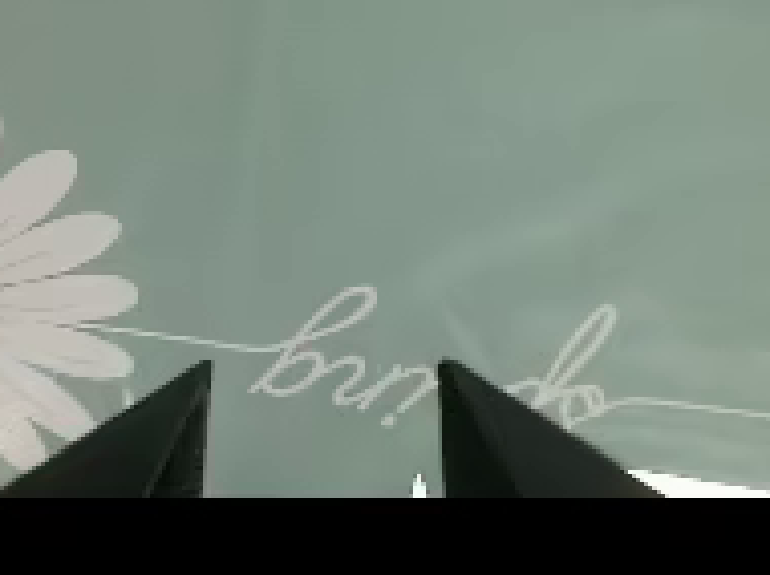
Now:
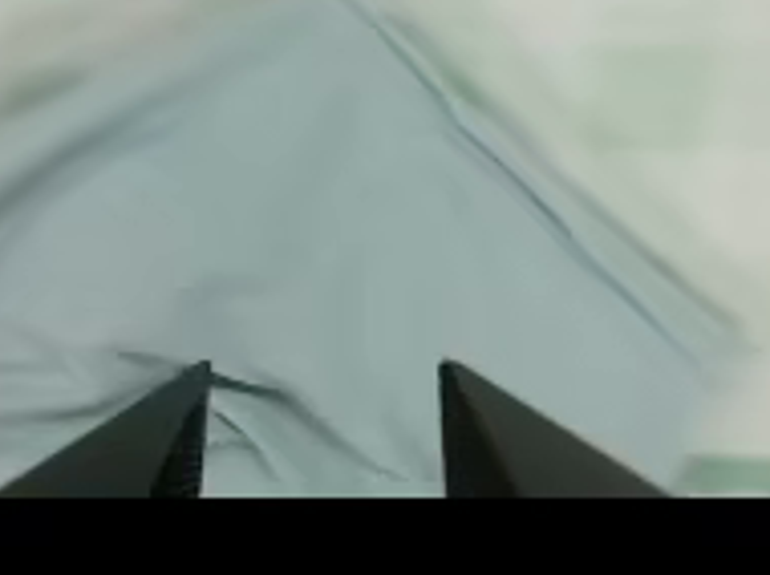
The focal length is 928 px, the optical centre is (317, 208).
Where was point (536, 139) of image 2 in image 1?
out of view
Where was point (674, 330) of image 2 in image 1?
out of view
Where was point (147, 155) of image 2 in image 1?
out of view
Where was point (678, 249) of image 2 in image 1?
out of view
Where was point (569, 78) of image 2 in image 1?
out of view
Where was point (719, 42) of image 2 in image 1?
out of view
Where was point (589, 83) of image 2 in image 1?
out of view
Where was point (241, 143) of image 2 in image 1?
out of view
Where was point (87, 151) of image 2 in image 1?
out of view
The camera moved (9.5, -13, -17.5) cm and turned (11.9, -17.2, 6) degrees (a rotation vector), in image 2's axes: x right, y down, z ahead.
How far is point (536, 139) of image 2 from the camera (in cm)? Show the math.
In image 1: out of view, so can't triangulate
Depth ≈ 34.8 cm
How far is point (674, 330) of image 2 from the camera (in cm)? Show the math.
In image 1: out of view, so can't triangulate
Depth ≈ 34.9 cm
